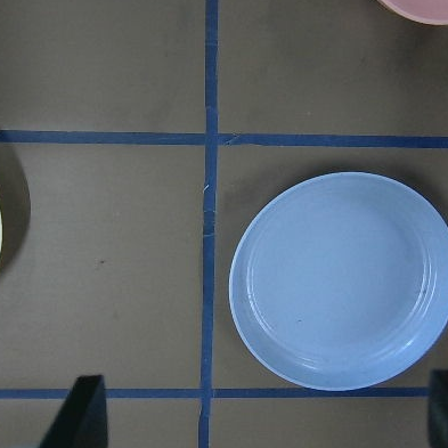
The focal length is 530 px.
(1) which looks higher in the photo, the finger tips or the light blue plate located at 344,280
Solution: The light blue plate located at 344,280
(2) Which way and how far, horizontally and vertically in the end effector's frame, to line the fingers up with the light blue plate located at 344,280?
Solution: Right 3.8in; down 2.2in
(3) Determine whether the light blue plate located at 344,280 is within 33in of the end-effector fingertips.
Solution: Yes
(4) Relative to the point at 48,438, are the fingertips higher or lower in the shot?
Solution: Higher
